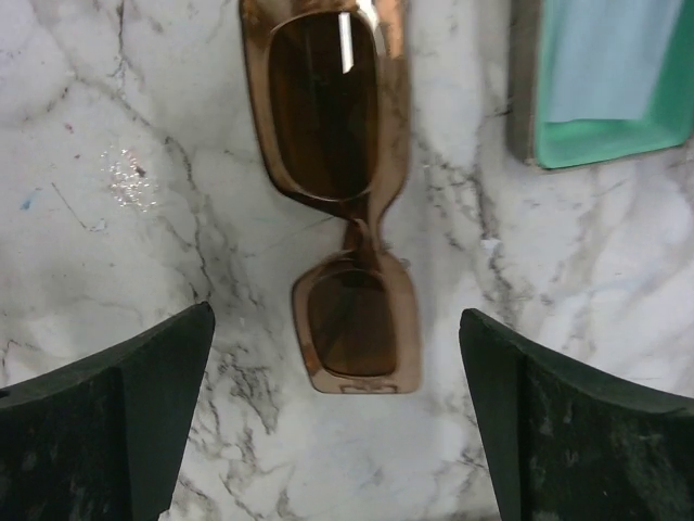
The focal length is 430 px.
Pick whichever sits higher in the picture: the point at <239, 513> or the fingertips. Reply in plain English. In the picture, the fingertips appear higher than the point at <239, 513>.
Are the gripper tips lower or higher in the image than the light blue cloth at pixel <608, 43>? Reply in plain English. The gripper tips are lower in the image.
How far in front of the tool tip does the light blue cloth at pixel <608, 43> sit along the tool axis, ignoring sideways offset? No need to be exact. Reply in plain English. 66 mm.
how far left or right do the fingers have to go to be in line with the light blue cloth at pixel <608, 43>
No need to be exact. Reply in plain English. Looks like 93 mm to the right.
